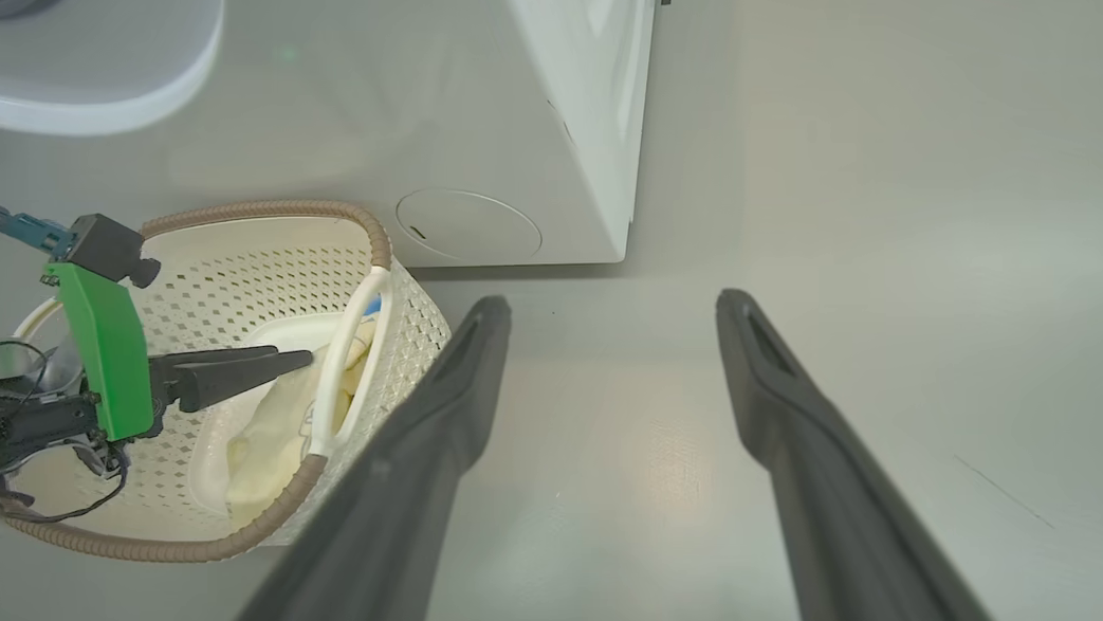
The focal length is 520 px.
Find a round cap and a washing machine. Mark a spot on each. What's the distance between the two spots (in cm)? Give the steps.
Round cap: at (467, 225), depth ≈ 38.4 cm
Washing machine: at (489, 51), depth ≈ 23.9 cm
Offset in the image plane ≈ 9.1 cm
Depth offset = 38.4 - 23.9 = 14.5 cm
Distance = sqrt(offset in the image plane^2 + depth offset^2) = sqrt(9.1^2 + 14.5^2) = 17.1 cm
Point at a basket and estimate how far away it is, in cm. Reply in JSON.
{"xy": [255, 212], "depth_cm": 38.3}
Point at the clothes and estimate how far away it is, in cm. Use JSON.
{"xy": [268, 438], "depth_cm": 30.7}
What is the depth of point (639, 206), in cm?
46.6
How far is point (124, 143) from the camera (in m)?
0.332
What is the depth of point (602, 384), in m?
0.393
